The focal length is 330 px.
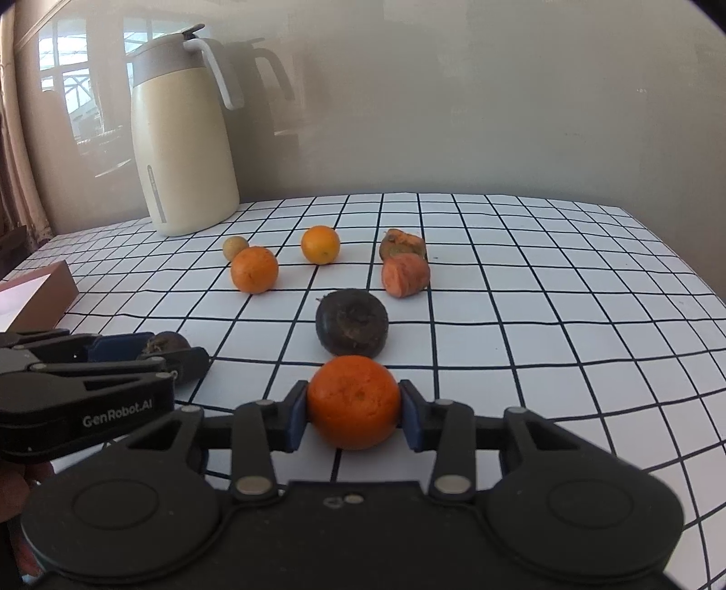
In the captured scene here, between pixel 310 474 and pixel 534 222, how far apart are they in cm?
35.4

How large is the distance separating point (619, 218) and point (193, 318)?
0.532 meters

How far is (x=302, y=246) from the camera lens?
0.932 ft

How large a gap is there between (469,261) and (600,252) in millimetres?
159

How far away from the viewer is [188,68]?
0.966 feet

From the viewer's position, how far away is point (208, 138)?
1.148ft

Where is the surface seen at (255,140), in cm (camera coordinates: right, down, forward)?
(-14.7, -24.6, 44.2)

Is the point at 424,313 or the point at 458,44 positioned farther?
the point at 458,44

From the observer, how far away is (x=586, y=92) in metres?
0.321

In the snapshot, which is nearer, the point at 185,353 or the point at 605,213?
the point at 185,353

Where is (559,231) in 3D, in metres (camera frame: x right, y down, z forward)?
(0.231, -0.086, 0.325)

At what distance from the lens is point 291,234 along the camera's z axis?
1.177ft

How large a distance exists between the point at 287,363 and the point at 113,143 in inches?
23.15

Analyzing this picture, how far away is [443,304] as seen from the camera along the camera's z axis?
0.236 meters

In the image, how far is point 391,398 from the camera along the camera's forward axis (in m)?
0.122

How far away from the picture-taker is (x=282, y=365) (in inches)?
7.85

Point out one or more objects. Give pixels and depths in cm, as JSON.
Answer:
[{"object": "orange", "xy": [352, 402], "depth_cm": 11.8}]

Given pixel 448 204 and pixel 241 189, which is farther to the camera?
pixel 241 189
